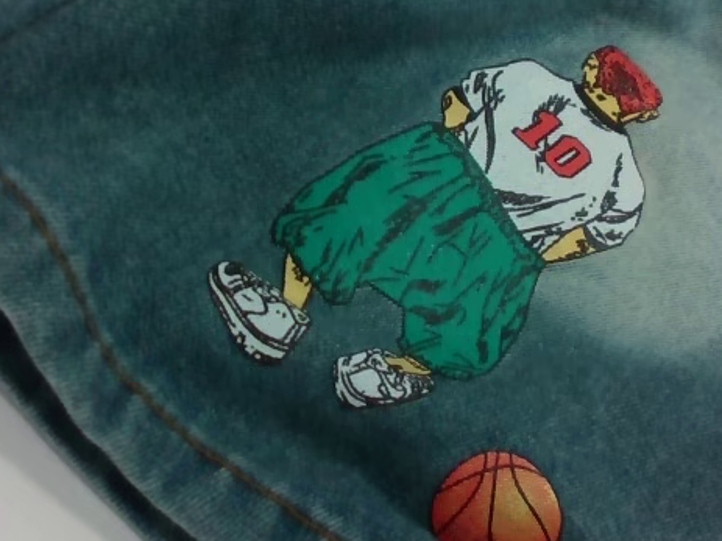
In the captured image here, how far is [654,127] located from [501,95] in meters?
0.051

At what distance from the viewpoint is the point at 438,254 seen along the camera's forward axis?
0.223m

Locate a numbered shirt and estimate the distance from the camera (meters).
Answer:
(563, 167), 0.252 meters

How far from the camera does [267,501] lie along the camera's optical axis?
18.0cm

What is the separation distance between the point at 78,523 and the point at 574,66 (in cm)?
18.0

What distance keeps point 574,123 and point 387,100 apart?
0.059 m

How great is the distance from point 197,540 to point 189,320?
1.68 inches

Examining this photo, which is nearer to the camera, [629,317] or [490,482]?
[490,482]

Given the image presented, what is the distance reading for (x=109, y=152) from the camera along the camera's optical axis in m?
0.189

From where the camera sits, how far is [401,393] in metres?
0.205

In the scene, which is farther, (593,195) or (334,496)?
(593,195)

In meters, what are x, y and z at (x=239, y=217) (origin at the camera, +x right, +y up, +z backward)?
(-0.026, 0.011, -0.203)

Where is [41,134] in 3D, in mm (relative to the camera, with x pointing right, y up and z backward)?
(-62, 26, -181)

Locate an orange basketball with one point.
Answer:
(495, 515)

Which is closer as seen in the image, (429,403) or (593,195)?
(429,403)

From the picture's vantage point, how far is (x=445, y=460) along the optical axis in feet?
0.667

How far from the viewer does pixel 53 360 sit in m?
0.172

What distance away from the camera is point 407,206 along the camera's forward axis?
0.222 m

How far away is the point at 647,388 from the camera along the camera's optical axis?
237 mm
